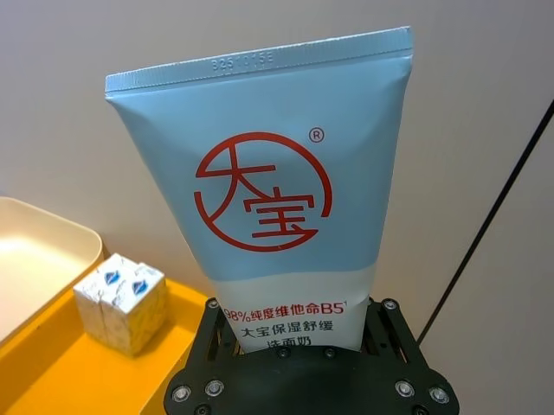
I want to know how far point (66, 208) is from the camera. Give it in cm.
Roughly 46.2 cm.
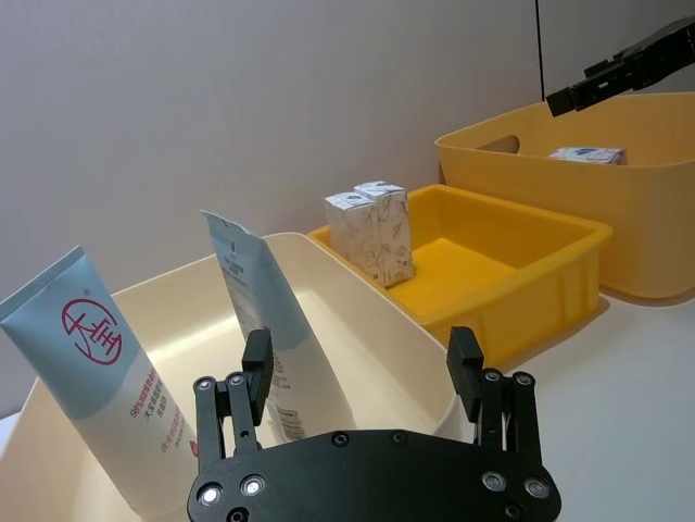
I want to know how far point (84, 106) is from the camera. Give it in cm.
Roughly 38.1 cm.
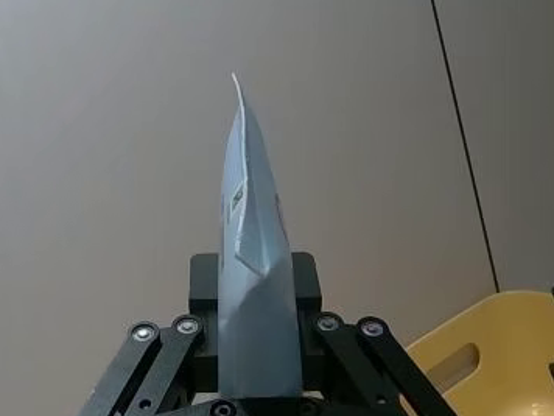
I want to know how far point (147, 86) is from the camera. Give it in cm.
Roughly 42.2 cm.
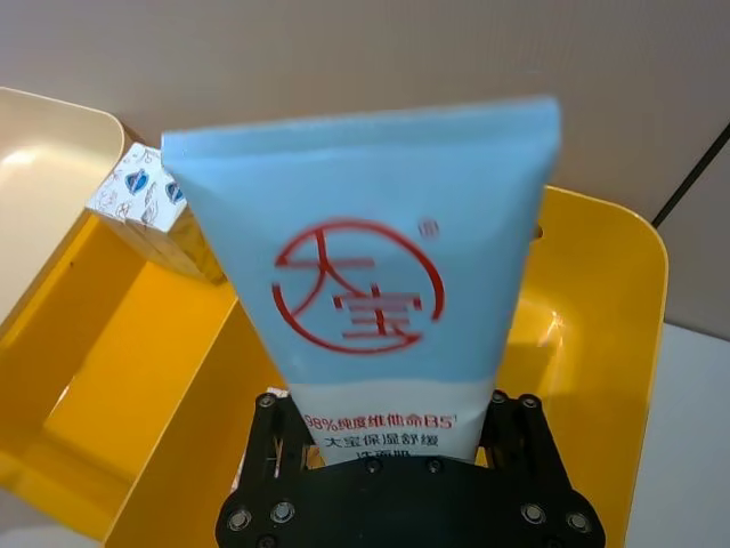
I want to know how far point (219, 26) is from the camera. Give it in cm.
Roughly 24.1 cm.
